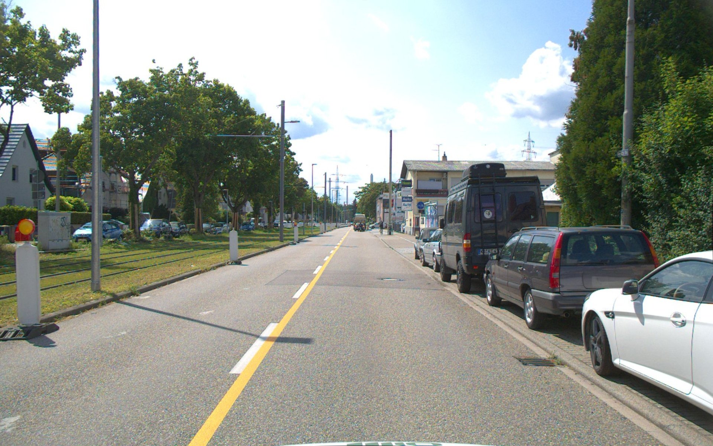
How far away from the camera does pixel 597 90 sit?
2210 centimetres

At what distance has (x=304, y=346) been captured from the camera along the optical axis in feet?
23.4

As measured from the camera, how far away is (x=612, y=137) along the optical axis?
2099 cm

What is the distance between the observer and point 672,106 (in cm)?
1803

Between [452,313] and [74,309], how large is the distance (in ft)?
20.9

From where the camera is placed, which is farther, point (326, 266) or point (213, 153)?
point (213, 153)

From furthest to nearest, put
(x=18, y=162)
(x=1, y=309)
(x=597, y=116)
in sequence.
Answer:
1. (x=18, y=162)
2. (x=597, y=116)
3. (x=1, y=309)

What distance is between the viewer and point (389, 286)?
14.4 m

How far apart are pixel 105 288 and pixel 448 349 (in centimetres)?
832

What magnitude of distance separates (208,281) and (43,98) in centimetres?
1674

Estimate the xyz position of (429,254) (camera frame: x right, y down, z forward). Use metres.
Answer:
(2.39, 1.17, 21.33)

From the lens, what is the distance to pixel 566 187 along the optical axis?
77.5 feet

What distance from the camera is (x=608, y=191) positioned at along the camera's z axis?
20.3m

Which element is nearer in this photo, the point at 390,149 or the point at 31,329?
the point at 31,329

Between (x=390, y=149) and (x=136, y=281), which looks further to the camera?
(x=390, y=149)

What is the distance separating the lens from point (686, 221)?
1666 cm

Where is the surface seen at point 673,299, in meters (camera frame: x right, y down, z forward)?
(2.54, 0.62, 4.88)

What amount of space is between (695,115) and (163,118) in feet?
103

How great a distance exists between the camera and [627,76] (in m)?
19.9

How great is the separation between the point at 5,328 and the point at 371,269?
41.1 feet

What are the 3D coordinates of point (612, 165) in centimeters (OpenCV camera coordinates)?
(859, -176, 2055)

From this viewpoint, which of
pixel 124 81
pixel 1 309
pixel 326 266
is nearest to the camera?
pixel 1 309

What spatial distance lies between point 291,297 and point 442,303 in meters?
2.92
